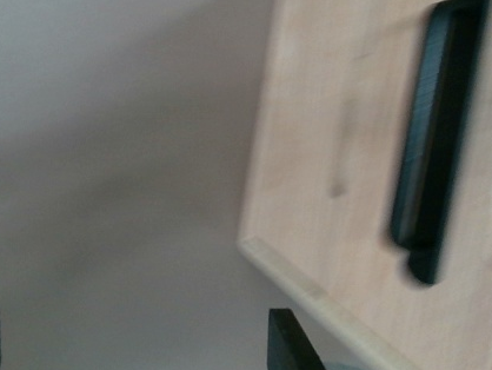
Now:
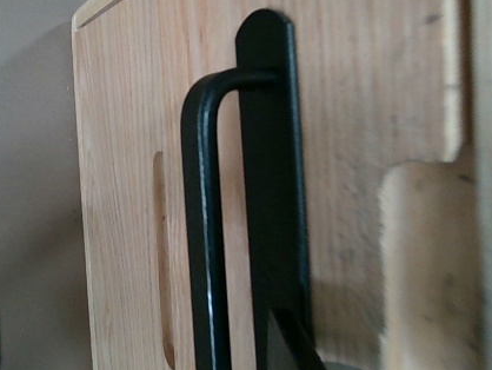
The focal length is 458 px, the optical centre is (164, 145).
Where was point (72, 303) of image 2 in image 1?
[238, 157]
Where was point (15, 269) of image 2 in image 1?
[209, 122]
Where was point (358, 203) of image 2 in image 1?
out of view
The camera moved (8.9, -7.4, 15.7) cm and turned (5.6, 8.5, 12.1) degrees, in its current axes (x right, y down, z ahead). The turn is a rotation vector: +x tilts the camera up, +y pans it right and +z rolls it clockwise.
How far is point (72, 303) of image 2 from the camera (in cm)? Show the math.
In image 1: (238, 157)
Lens distortion: small
Without the rotation = (238, 157) rotated by (-5.6, -8.5, -12.1) degrees = (176, 193)
Disparity in y = 193 - 303 = -110 px
Pixels from centre = 193 - 145 = 48 px
Depth = (focal length * move down - pixels from centre * move ahead) / disparity = (458 * (-7.4) - 48 * 15.7) / (-110) = (-3389.2 - 753.6) / (-110) = -4142.8 / (-110) = 37.7 cm
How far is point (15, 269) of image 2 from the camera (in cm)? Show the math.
In image 1: (209, 122)
Lens distortion: small
Without the rotation = (209, 122) rotated by (-5.6, -8.5, -12.1) degrees = (140, 165)
Disparity in x = 140 - 15 = 125 px
Pixels from centre = 140 - 164 = -24 px
Depth = (focal length * move right - pixels from centre * move ahead) / disparity = (458 * 8.9 - (-24) * 15.7) / 125 = (4076.2 - (-376.8)) / 125 = 4453 / 125 = 35.6 cm
